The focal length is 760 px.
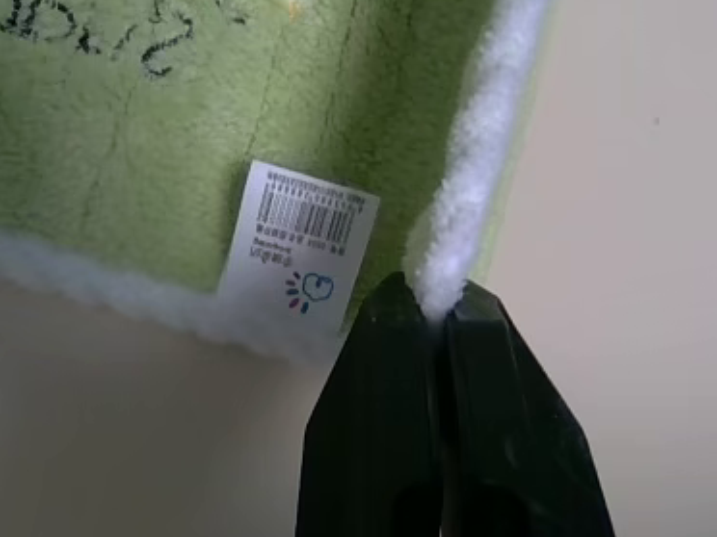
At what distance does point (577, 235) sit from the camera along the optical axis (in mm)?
170

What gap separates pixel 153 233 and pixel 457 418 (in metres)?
0.080

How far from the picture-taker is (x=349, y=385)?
8.4 cm

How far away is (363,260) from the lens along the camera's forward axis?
0.135 metres

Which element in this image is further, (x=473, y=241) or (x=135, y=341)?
(x=135, y=341)

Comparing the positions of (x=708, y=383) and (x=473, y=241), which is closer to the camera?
(x=473, y=241)

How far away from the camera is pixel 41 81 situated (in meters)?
0.134

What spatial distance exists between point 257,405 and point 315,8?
0.262 feet

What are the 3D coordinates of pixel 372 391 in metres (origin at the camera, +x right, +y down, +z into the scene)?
(0.002, 0.013, 0.082)

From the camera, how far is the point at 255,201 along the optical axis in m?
0.132

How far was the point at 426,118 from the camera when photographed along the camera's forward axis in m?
0.132

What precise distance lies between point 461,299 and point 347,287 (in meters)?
0.037

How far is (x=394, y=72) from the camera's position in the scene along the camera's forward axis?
132 millimetres

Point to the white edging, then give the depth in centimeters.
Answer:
(505, 37), 10.6 centimeters

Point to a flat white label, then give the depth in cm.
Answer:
(299,237), 13.3 cm

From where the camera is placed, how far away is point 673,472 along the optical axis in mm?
182

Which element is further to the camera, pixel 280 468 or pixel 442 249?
pixel 280 468

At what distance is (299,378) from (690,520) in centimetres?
10.1

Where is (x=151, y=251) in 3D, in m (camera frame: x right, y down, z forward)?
(-0.039, -0.003, 0.141)
